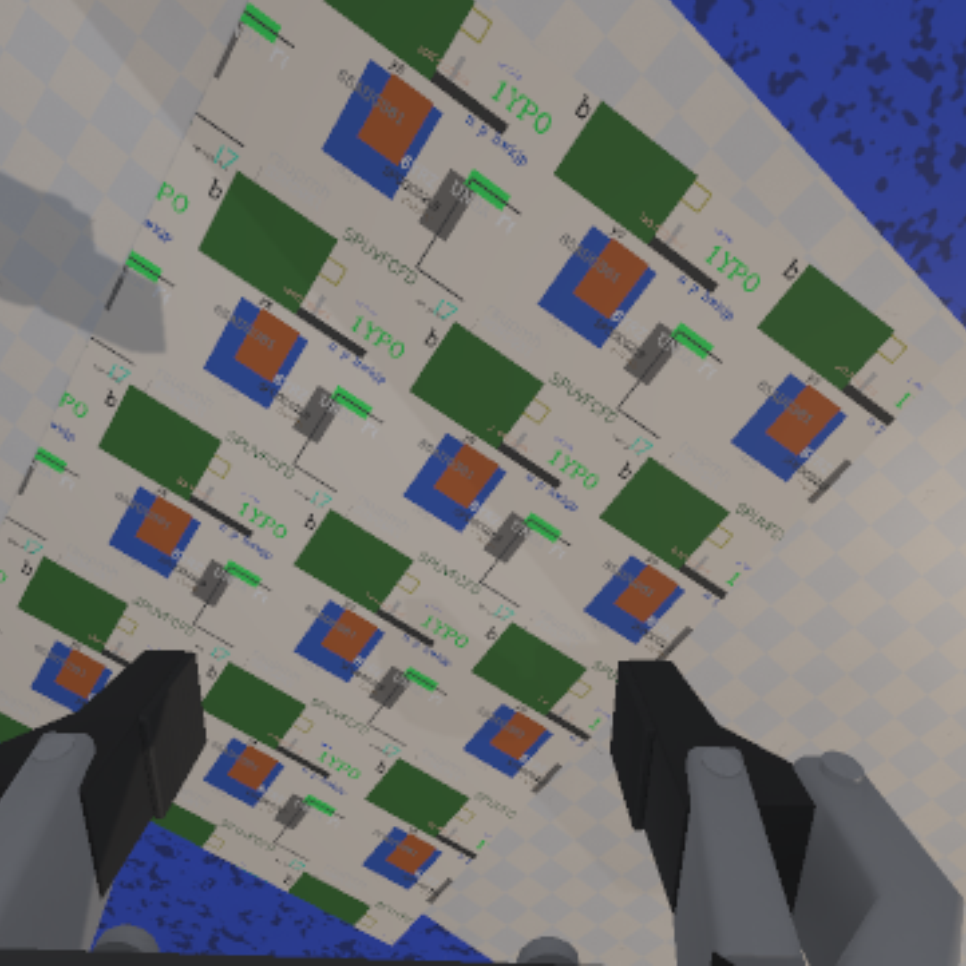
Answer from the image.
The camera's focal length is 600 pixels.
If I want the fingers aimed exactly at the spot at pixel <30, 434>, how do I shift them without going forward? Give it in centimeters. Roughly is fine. left 13, up 2
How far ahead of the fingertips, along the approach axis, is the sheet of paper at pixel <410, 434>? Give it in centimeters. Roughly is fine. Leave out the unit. 9
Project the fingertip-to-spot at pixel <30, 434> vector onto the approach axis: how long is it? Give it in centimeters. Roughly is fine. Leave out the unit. 9
